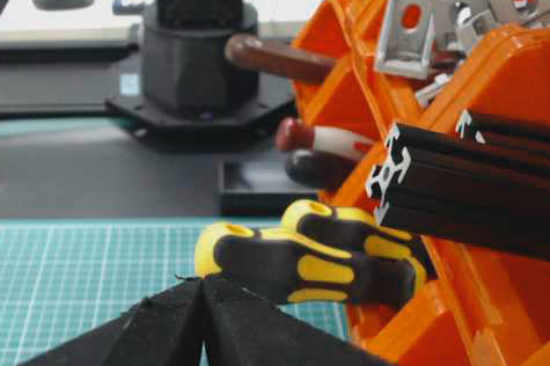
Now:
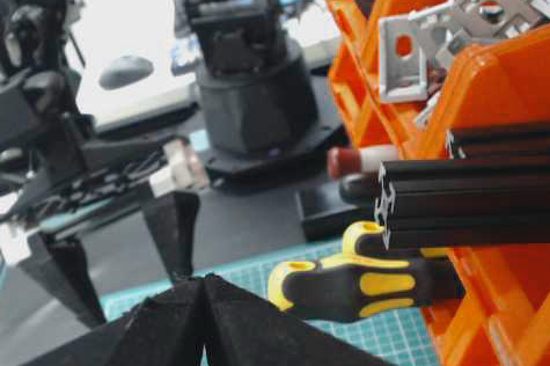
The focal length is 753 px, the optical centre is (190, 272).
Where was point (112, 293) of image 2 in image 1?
[1, 220]
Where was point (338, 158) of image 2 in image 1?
[291, 129]
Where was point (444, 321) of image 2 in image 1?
[373, 325]
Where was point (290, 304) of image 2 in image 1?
[218, 268]
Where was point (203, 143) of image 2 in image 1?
[133, 87]
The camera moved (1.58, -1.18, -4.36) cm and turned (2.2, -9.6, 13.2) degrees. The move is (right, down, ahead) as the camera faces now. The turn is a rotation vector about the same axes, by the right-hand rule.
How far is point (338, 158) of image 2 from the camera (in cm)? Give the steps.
In image 1: (291, 129)
Lens distortion: small
Corrected for the turn = (291, 129) rotated by (-2.2, 9.6, -13.2) degrees = (388, 120)
Parallax in x = 388 - 338 = 50 px
Pixels from centre = 388 - 190 = 198 px
Depth = (focal length * move right - pixels from centre * move ahead) / parallax = (753 * 1.58 - 198 * (-4.36)) / 50 = (1189.74 - (-863.28)) / 50 = 2053.02 / 50 = 41.1 cm
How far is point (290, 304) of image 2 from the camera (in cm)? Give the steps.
In image 1: (218, 268)
Lens distortion: small
Corrected for the turn = (218, 268) rotated by (-2.2, 9.6, -13.2) degrees = (347, 276)
Parallax in x = 347 - 290 = 57 px
Pixels from centre = 347 - 190 = 157 px
Depth = (focal length * move right - pixels from centre * move ahead) / parallax = (753 * 1.58 - 157 * (-4.36)) / 57 = (1189.74 - (-684.52)) / 57 = 1874.26 / 57 = 32.9 cm
